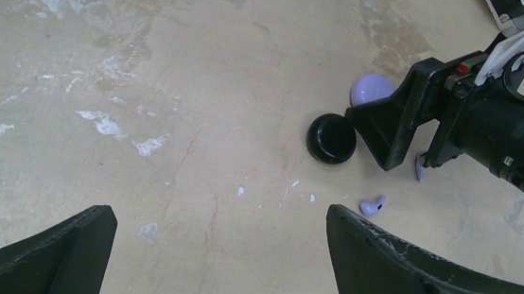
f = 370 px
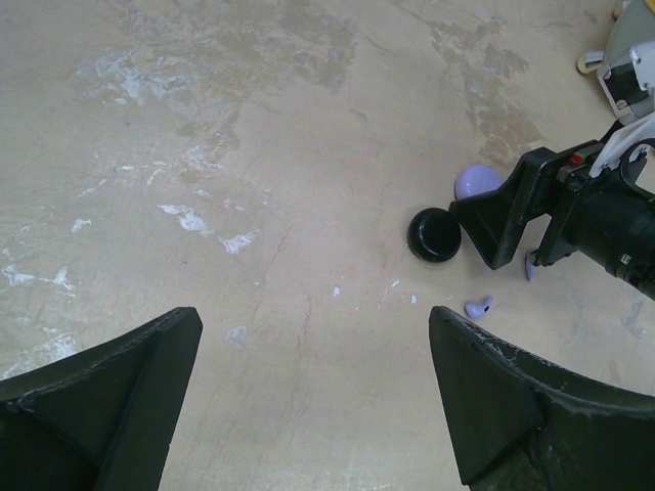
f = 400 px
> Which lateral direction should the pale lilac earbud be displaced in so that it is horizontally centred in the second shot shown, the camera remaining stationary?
Left.
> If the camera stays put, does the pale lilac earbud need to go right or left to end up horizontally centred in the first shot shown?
Left.
